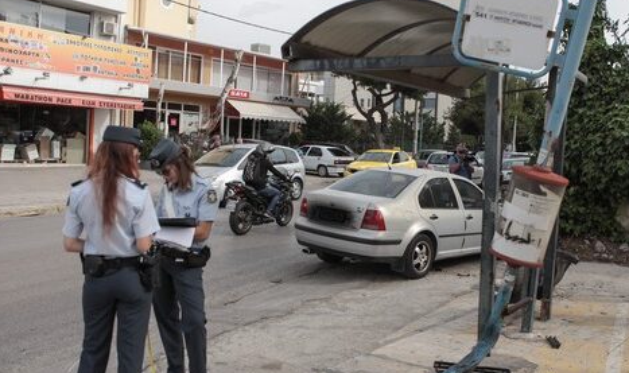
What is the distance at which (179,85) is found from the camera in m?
32.1

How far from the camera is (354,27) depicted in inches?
231

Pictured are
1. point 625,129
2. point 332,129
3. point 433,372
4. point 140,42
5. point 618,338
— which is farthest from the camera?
point 332,129

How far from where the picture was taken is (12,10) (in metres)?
24.2

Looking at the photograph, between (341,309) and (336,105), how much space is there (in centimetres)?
3430

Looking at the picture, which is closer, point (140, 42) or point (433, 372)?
point (433, 372)

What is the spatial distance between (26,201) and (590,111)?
40.5 feet

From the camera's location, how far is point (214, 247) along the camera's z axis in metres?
10.4

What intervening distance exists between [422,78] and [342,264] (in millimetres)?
3381

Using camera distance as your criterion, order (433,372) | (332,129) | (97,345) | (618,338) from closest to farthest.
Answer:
(97,345)
(433,372)
(618,338)
(332,129)

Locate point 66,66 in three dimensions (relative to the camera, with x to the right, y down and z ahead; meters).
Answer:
(-9.20, -4.47, 24.81)

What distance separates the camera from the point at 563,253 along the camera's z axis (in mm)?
6141

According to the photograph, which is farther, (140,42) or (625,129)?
(140,42)

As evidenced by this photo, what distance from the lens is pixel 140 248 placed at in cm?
345

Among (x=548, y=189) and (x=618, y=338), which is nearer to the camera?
(x=548, y=189)

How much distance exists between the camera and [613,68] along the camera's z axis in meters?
10.3

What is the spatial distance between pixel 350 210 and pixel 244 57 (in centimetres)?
2928

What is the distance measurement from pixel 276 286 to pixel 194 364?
150 inches

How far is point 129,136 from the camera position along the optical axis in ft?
11.7

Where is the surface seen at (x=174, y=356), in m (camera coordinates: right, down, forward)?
(-0.94, 1.14, 4.51)

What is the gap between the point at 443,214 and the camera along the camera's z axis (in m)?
8.95

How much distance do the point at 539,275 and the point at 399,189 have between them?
2.81 meters

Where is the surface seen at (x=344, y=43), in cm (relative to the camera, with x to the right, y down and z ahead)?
(28, -136, 617)
